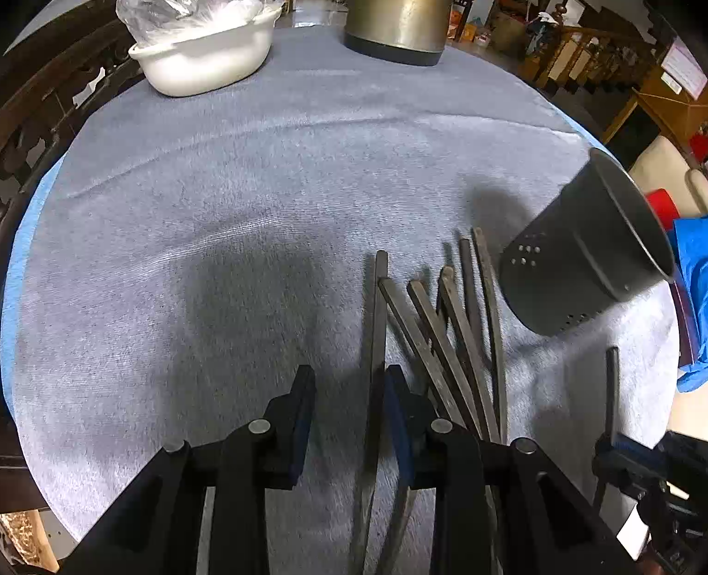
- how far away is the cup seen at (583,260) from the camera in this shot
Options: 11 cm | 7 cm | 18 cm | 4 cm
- 11 cm
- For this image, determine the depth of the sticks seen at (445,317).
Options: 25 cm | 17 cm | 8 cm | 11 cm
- 17 cm
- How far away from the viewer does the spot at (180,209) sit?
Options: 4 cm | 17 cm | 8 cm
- 17 cm
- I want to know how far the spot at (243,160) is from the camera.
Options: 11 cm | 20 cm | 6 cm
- 20 cm
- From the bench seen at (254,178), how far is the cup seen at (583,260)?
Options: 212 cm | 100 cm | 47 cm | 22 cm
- 22 cm
